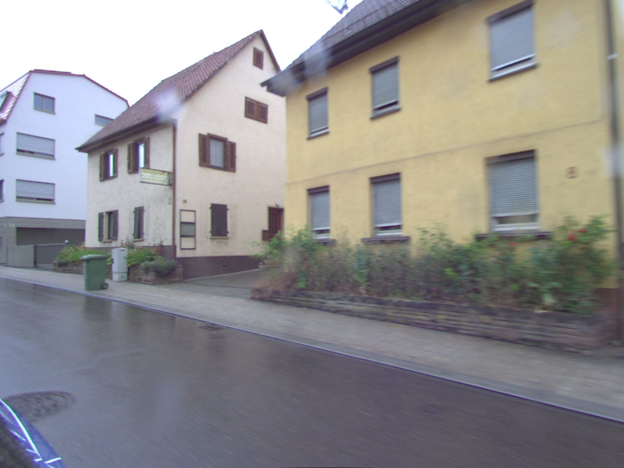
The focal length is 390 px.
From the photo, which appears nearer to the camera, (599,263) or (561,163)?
(599,263)

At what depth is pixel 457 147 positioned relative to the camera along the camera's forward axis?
6.92m

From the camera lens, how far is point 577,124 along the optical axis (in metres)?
5.57

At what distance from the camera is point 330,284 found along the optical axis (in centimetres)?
838

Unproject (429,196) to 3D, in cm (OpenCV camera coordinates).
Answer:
(228, -70, 742)

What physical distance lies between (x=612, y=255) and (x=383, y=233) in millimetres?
4096

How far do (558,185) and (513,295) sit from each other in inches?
70.3

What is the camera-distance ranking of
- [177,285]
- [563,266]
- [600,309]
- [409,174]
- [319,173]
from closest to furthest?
[600,309] → [563,266] → [409,174] → [319,173] → [177,285]

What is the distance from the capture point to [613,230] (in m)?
4.63

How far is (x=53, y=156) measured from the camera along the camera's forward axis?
26588 mm

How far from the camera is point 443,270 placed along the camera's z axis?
6.58 meters

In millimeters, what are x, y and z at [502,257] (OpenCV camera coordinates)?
(2895, 349, 5768)

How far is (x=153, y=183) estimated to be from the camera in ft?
46.3

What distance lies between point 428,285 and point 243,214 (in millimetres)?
11055

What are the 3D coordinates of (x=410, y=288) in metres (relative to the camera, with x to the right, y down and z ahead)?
(1.79, 0.97, 7.04)

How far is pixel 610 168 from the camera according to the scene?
17.3 feet

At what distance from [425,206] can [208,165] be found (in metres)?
10.2

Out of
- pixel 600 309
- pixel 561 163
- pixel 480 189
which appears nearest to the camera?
pixel 600 309

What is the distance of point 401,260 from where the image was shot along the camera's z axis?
7.64 metres

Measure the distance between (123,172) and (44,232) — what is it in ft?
49.2

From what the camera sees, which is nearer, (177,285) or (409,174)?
(409,174)

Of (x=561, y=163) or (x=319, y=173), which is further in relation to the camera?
(x=319, y=173)

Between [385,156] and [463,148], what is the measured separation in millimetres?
1777
